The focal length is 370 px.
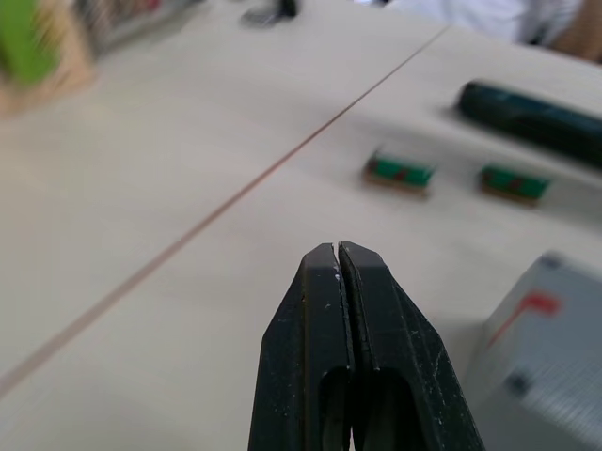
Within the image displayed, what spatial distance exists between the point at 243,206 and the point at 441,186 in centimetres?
14.5

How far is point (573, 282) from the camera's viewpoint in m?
0.154

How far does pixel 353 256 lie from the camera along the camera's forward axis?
0.082 metres

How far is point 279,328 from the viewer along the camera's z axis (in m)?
0.068

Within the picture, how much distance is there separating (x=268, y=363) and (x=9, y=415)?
0.149 metres

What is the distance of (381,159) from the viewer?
270 millimetres

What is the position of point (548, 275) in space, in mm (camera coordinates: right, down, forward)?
(107, 22, 159)

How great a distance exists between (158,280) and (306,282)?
143 mm

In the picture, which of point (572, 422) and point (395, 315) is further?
point (572, 422)

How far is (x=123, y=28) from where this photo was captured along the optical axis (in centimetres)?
34.4

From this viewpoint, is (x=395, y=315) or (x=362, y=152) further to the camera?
(x=362, y=152)

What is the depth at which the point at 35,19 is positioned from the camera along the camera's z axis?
0.847 ft

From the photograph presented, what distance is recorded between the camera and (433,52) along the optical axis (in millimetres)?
461

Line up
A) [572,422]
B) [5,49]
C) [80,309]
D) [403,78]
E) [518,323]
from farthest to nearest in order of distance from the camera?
[403,78] > [5,49] > [80,309] > [518,323] > [572,422]

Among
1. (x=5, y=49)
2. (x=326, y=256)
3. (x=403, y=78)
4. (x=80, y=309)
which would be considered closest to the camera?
(x=326, y=256)

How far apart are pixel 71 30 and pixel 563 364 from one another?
0.375m

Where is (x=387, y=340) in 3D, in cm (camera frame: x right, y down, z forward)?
(1.4, 1.9, 6.1)

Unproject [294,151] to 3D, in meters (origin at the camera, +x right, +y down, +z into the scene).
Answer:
(-0.006, -0.056, 0.286)

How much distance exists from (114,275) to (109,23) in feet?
0.863

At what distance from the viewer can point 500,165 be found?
0.986ft

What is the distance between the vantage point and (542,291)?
0.152 m

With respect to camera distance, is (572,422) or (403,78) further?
(403,78)

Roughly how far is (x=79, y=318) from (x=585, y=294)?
0.735ft
